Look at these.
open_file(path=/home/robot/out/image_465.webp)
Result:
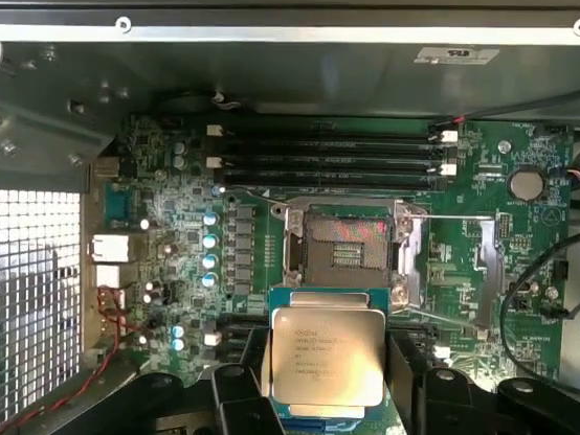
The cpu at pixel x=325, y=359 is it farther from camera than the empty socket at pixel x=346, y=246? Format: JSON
{"value": false}
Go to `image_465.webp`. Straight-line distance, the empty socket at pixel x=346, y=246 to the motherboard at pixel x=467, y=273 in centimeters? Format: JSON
{"value_cm": 8.3}
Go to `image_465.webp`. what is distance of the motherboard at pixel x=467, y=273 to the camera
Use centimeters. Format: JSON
{"value_cm": 27.2}
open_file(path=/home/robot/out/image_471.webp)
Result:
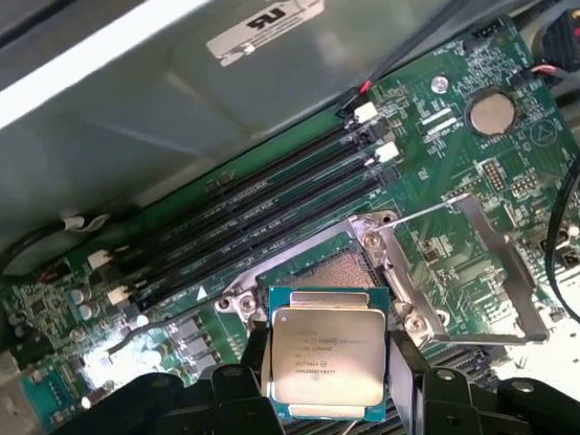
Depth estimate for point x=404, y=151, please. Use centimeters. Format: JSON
{"value_cm": 20.5}
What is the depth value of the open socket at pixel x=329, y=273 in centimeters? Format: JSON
{"value_cm": 20.4}
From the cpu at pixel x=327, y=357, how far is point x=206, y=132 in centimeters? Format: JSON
{"value_cm": 9.3}
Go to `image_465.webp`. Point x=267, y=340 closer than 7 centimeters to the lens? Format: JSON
{"value": false}
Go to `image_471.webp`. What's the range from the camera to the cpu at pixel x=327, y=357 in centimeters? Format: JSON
{"value_cm": 13.7}
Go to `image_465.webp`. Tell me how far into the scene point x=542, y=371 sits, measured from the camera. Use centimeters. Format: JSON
{"value_cm": 26.9}
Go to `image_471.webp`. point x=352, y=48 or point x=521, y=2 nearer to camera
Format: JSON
{"value": "point x=352, y=48"}
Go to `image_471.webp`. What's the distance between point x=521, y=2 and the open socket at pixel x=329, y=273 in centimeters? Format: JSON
{"value_cm": 16.0}
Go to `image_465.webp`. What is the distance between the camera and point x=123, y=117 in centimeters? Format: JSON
{"value_cm": 29.0}
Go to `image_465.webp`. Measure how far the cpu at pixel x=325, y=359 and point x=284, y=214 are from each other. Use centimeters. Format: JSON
{"value_cm": 15.0}
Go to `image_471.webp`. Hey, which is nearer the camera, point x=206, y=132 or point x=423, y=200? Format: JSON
{"value": "point x=206, y=132"}
